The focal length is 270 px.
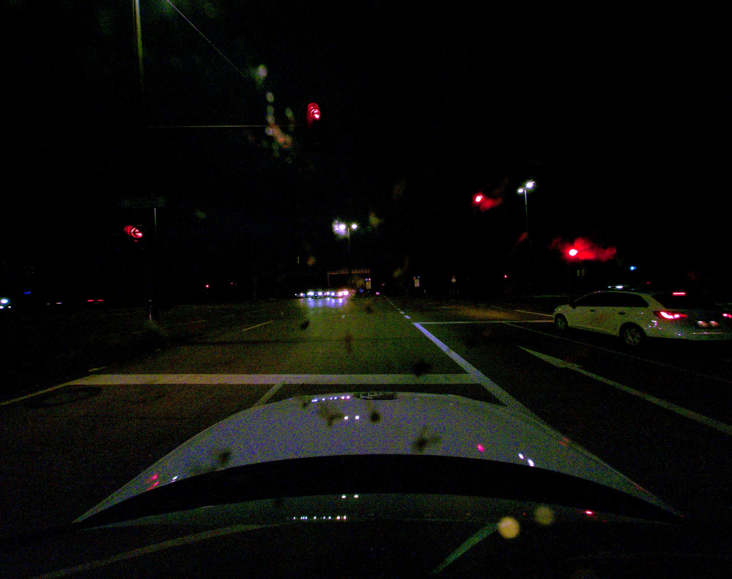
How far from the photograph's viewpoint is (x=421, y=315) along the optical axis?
1522cm

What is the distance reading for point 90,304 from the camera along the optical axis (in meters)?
27.2

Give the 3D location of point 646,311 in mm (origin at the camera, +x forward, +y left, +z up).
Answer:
(6377, -6403, -542)

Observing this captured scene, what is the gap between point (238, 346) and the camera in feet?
25.0

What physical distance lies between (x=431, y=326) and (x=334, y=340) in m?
4.34

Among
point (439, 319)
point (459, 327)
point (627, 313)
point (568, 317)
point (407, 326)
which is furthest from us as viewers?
point (439, 319)

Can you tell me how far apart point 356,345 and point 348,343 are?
359mm

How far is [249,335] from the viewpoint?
9.29 meters

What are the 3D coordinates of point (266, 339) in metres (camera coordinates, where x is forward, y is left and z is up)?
(8.54, 3.27, -1.59)

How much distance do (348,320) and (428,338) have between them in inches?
240

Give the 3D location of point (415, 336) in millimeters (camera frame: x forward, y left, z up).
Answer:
(8769, -1430, -1516)

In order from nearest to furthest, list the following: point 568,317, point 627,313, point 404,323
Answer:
point 627,313 < point 568,317 < point 404,323

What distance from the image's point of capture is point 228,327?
11.5m

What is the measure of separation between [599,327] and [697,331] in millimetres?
1888

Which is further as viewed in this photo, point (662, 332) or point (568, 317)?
point (568, 317)

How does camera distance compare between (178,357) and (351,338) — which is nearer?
(178,357)

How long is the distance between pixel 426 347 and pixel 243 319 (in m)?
11.5

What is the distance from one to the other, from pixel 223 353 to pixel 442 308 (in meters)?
15.9

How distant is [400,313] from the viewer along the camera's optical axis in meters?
17.1

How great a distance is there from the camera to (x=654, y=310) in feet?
20.4

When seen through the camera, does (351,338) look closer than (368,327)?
Yes

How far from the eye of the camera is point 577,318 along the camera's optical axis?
838cm

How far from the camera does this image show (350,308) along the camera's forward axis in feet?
74.3
